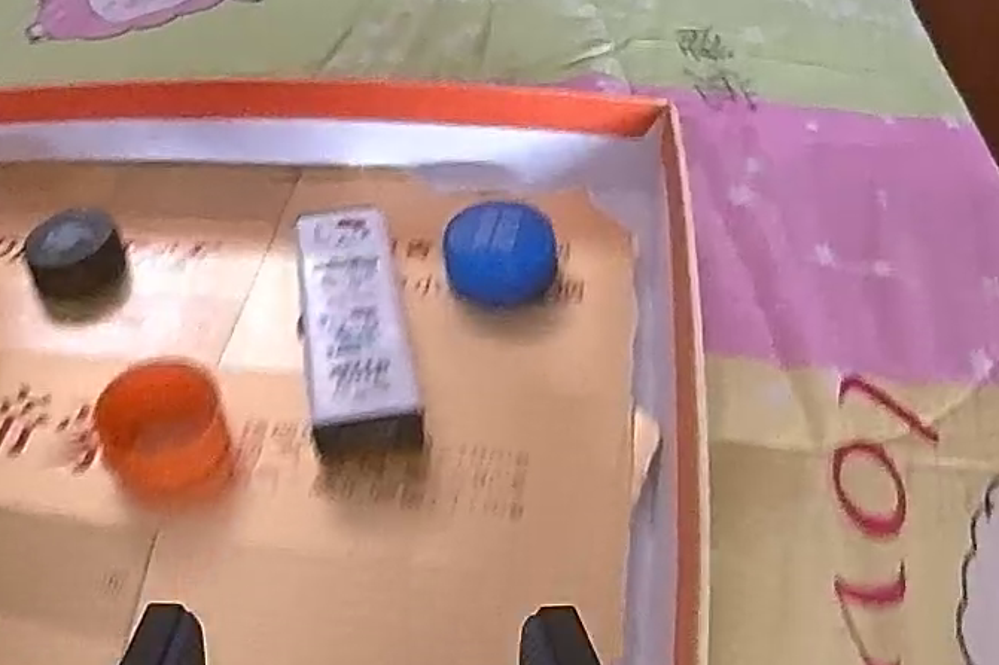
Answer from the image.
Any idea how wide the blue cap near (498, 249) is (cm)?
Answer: 3.0 cm
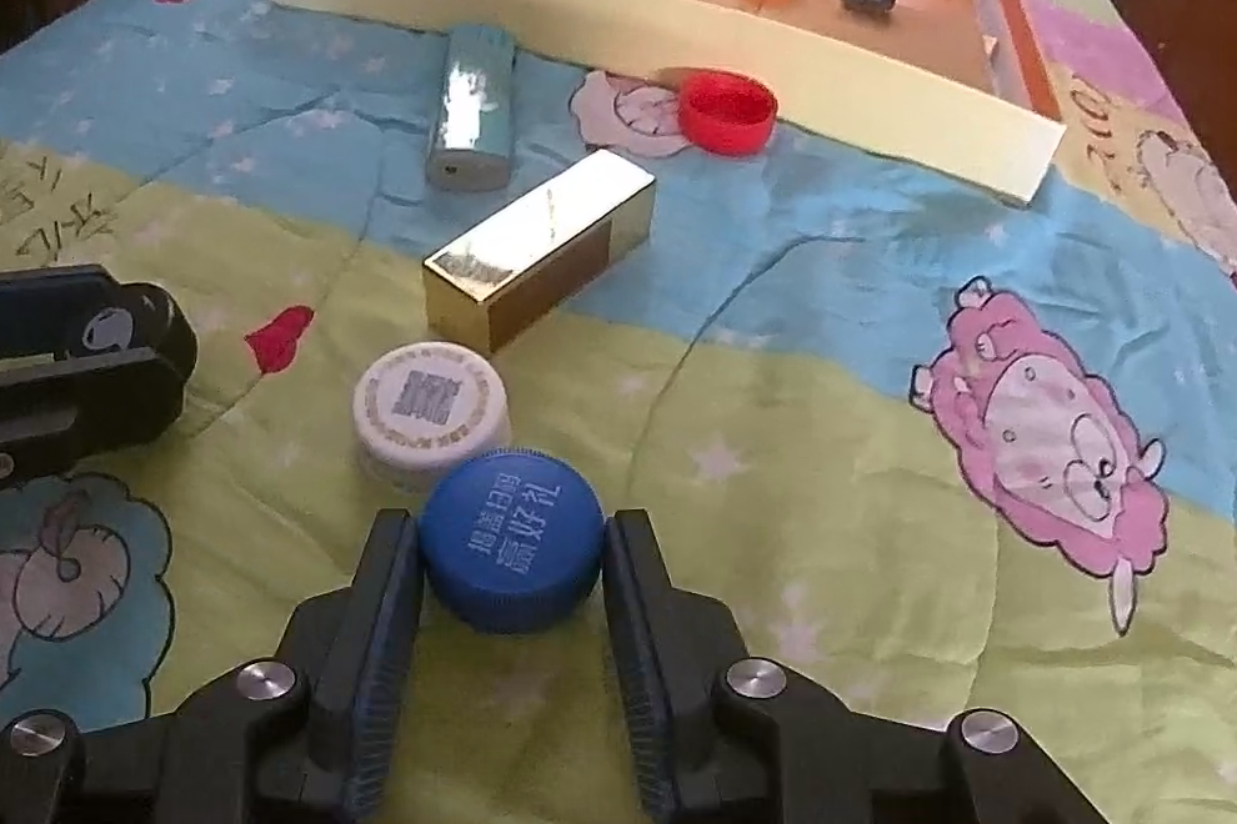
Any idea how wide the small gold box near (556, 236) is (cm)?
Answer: 2.4 cm
